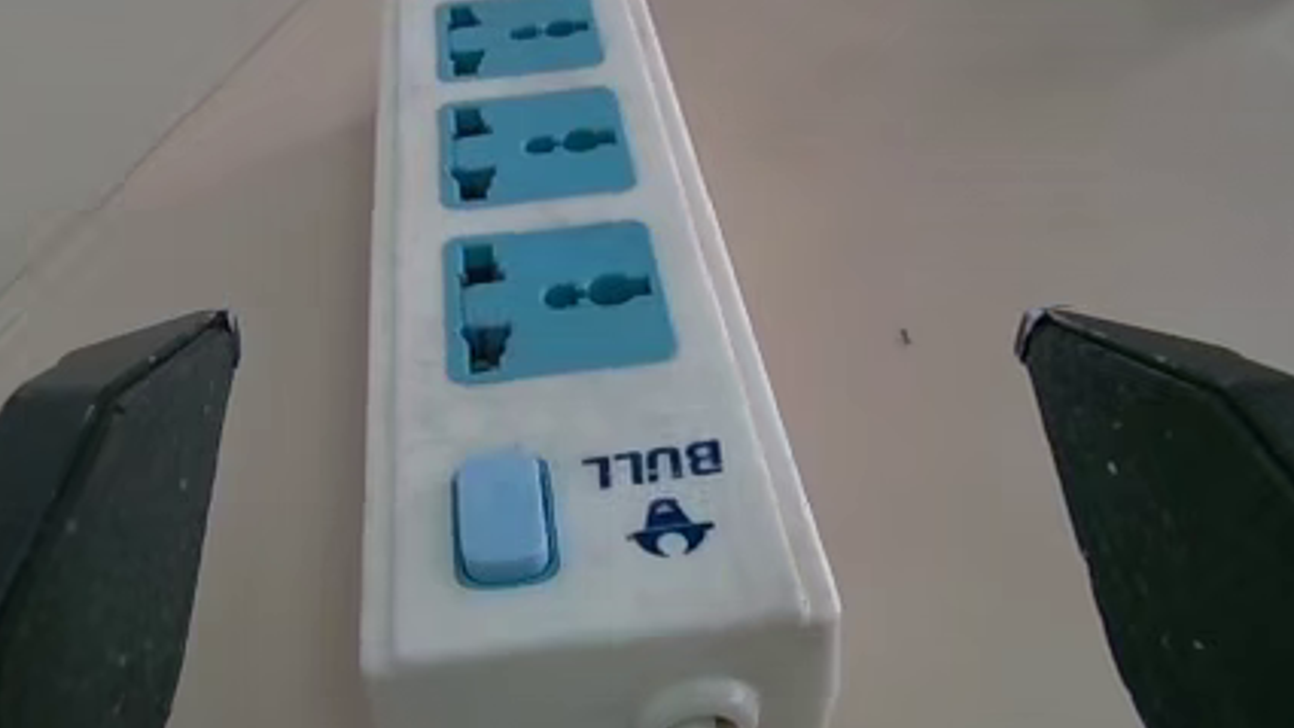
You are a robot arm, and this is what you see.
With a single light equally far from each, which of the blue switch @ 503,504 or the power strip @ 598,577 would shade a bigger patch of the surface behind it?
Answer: the power strip
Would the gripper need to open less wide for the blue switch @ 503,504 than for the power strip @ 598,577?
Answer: yes
